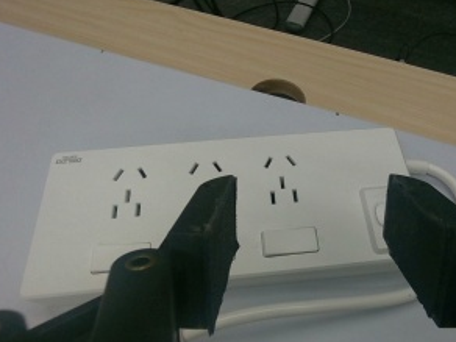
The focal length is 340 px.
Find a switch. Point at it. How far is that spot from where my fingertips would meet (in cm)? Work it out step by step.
Where the fingertips would meet: pixel (307, 200), depth: about 11.2 cm
Switch: pixel (285, 241), depth: about 18.0 cm
Ahead = object depth - fingertip depth = 18.0 - 11.2 = 6.8 cm
Right of the fingertips: about -0.6 cm
Down from the fingertips: about 2.6 cm
Distance = sqrt(ahead^2 + right^2 + down^2) = sqrt(6.8^2 + (-0.6)^2 + 2.6^2) = 7.3 cm
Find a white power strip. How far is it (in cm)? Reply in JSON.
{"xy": [311, 177], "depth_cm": 19.9}
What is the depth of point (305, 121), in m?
0.251
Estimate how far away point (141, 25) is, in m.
0.333
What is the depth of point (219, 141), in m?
0.210
